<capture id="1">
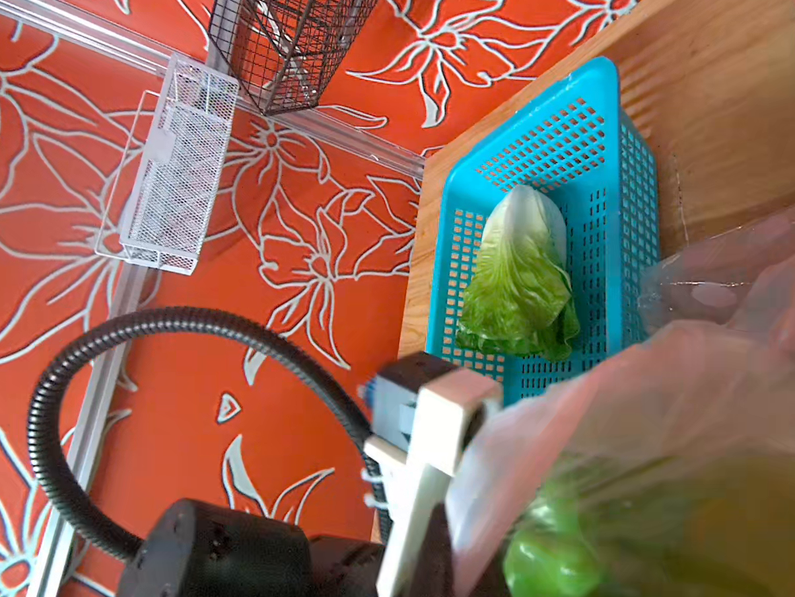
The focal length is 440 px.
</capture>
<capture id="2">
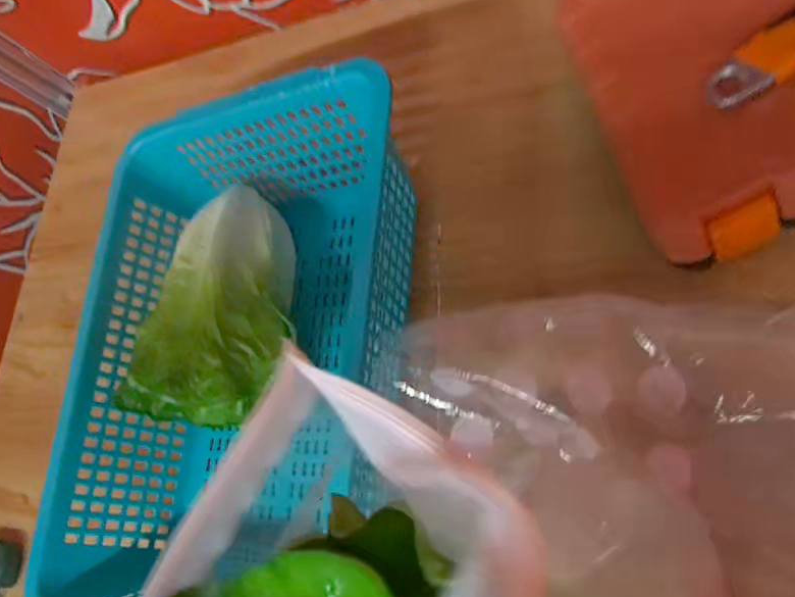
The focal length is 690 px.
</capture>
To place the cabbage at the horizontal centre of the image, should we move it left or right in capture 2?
right
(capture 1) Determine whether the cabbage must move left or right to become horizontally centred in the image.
left
